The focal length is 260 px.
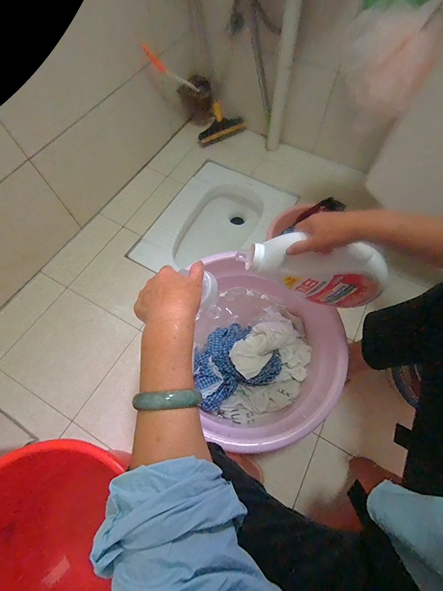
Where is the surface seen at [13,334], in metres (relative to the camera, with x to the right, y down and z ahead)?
(-0.616, 0.114, 0.782)

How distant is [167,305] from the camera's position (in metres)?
0.287

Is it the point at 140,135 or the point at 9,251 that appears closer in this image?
the point at 9,251

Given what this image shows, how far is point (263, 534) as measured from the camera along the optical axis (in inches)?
11.84

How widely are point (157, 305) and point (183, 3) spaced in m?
1.066

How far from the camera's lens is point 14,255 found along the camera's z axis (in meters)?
0.793

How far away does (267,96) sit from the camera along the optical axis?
945mm

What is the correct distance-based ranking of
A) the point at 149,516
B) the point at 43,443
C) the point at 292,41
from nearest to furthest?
the point at 149,516 → the point at 43,443 → the point at 292,41

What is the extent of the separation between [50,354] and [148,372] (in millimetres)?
671

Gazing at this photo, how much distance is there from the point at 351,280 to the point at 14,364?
0.896 meters

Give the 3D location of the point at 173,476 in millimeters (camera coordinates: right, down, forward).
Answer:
(-38, 141, 207)

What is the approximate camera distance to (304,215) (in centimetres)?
83.7

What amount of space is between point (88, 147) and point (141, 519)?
102.8 cm

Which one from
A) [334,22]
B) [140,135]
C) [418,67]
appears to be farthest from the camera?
[140,135]

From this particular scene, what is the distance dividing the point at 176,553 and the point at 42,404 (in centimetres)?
70.7

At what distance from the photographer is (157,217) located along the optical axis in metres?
0.979

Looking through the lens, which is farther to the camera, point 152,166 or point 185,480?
point 152,166

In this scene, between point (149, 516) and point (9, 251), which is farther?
point (9, 251)

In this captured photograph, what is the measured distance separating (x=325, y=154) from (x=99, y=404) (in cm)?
112.2

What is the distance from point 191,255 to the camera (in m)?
1.144

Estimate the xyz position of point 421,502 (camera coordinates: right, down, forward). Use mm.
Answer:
(237, 246, 314)

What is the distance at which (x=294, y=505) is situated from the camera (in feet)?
1.986

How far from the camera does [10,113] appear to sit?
2.236 feet
